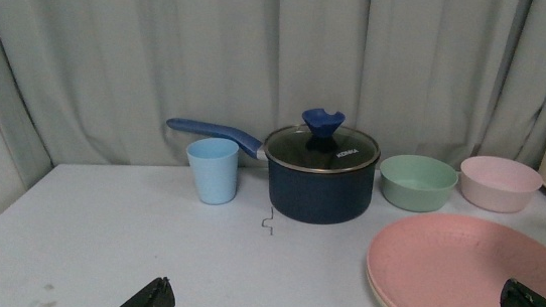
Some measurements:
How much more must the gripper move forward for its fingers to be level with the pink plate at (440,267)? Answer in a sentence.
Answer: To be level with the pink plate, the gripper must still advance 0.300 m.
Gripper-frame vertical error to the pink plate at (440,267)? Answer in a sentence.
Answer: In the gripper's frame, the vertical correction needed to align with the pink plate at (440,267) is 0.246 m down.
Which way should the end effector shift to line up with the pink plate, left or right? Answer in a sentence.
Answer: Aligning the TCP with the pink plate requires a shift to the right.
